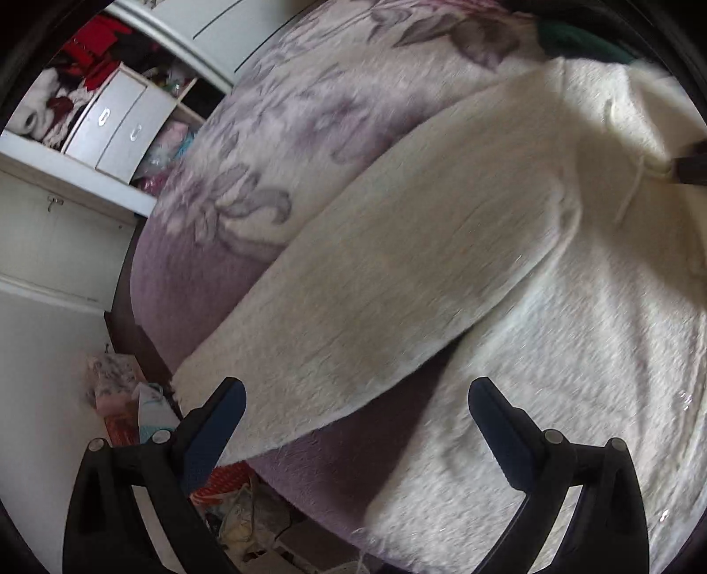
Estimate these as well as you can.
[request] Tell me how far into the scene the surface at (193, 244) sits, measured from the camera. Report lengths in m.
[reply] ~0.356 m
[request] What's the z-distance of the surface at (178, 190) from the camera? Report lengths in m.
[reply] ~0.422 m
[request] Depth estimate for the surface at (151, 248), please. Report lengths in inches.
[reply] ~16.5 in
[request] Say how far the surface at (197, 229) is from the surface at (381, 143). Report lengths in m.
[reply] ~0.296 m
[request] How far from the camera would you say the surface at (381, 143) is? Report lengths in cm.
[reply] ~26.5 cm
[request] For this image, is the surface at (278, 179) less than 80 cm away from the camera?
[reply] Yes
